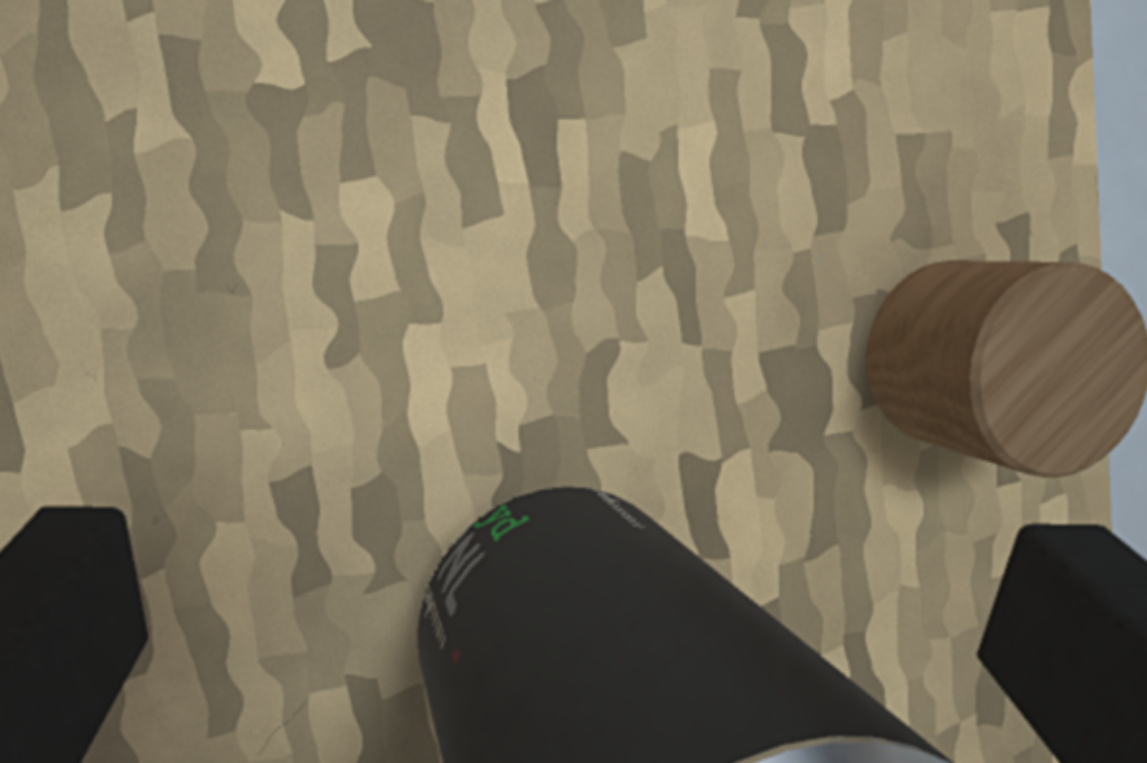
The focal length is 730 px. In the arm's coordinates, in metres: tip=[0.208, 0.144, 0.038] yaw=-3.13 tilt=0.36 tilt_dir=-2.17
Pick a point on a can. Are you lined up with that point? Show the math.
Can: at (627, 656)
Going straight down, the gripper lands at: (430, 400)
Offset right in the image ≈ 0.020 m
Offset up in the image ≈ -0.025 m
Image right, in the arm's axes = (cos(yaw), sin(yaw)) = (cos(-3.13), sin(-3.13)) = (-1.000, -0.012)
Image up, in the arm's axes = (-sin(yaw), cos(yaw)) = (0.012, -1.000)
Move = offset right * image right + offset up * image up = 0.020 * (-1.000, -0.012) + (-0.025) * (0.012, -1.000) = (-0.020, 0.025) m
Goal = tip + move = (0.208, 0.144) + (-0.020, 0.025) = (0.188, 0.169) m
Length of the move = sqrt((-0.020)^2 + 0.025^2) = 0.032 m
Lined up (within 0.02 m)? 0.032 >= 0.02, so no
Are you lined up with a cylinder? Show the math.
Cylinder: at (1011, 363)
Going straight down, the gripper lands at: (430, 400)
Offset right in the image ≈ 0.135 m
Offset up in the image ≈ 0.013 m
Image right, in the arm's axes = (cos(yaw), sin(yaw)) = (cos(-3.13), sin(-3.13)) = (-1.000, -0.012)
Image up, in the arm's axes = (-sin(yaw), cos(yaw)) = (0.012, -1.000)
Move = offset right * image right + offset up * image up = 0.135 * (-1.000, -0.012) + 0.013 * (0.012, -1.000) = (-0.135, -0.015) m
Goal = tip + move = (0.208, 0.144) + (-0.135, -0.015) = (0.073, 0.129) m
Length of the move = sqrt((-0.135)^2 + (-0.015)^2) = 0.136 m
Lined up (within 0.02 m)? 0.136 >= 0.02, so no
